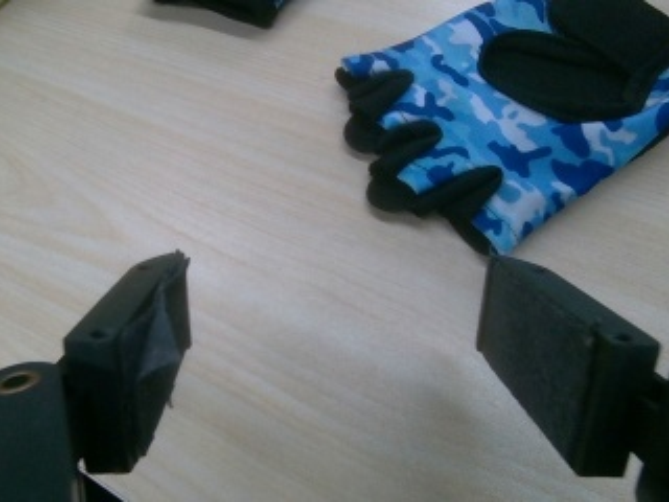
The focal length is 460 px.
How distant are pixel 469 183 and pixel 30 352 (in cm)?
14.5

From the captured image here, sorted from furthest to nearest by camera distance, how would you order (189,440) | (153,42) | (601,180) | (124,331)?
(153,42), (601,180), (189,440), (124,331)

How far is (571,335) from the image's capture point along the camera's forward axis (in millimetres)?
74

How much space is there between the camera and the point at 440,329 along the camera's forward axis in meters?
0.13

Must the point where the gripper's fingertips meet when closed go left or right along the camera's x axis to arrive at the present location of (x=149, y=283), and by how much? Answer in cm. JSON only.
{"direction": "left", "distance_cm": 3.1}

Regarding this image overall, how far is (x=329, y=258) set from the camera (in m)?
0.14

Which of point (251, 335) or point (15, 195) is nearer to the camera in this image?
point (251, 335)

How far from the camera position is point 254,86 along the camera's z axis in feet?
0.59

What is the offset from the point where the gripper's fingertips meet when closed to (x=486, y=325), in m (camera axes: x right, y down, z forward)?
(0.034, 0.009, -0.013)

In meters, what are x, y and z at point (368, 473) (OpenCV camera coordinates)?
(0.008, 0.057, 0.117)

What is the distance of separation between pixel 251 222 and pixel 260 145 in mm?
33

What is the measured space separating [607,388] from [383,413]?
6.4 centimetres

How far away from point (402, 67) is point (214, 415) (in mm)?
134

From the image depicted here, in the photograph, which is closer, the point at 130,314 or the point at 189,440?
the point at 130,314

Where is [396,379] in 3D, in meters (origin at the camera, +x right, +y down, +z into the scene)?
(0.017, 0.036, 0.128)

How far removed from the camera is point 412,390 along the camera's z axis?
0.13 m

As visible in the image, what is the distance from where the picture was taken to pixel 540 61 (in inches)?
6.63

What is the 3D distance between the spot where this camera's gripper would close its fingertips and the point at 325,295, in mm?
27

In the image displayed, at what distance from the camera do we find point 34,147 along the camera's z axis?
0.17 metres

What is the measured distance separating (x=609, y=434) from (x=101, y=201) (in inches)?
6.16

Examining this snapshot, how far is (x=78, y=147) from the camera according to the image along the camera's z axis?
0.17 metres

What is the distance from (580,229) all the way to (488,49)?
0.07 m

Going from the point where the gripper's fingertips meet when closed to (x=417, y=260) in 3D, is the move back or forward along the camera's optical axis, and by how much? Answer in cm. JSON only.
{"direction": "forward", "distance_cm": 3.2}

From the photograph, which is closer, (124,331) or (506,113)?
(124,331)

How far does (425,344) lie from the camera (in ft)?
0.43

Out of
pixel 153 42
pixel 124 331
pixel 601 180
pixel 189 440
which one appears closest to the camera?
pixel 124 331

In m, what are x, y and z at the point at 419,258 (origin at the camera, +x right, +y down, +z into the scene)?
(0.026, 0.002, 0.145)
